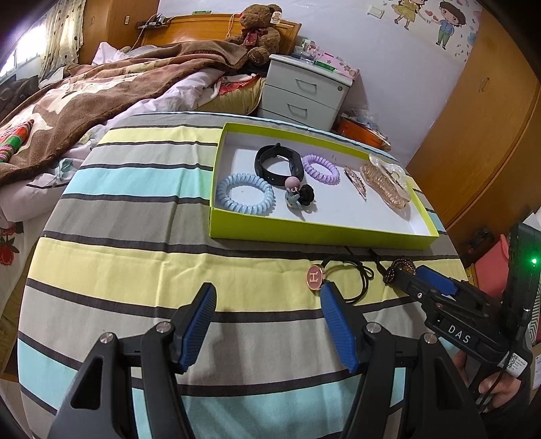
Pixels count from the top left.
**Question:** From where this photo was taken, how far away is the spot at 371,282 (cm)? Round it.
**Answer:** 18cm, roughly.

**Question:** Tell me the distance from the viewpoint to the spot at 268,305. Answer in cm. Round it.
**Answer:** Somewhere near 15cm.

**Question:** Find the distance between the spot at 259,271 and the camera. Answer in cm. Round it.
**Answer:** 16cm or so.

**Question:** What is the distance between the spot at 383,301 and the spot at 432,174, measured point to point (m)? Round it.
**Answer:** Just about 1.08m.

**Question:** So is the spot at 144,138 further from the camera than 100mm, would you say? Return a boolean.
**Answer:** true

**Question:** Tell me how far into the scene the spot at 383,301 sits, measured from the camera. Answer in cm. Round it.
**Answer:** Looks like 17cm.

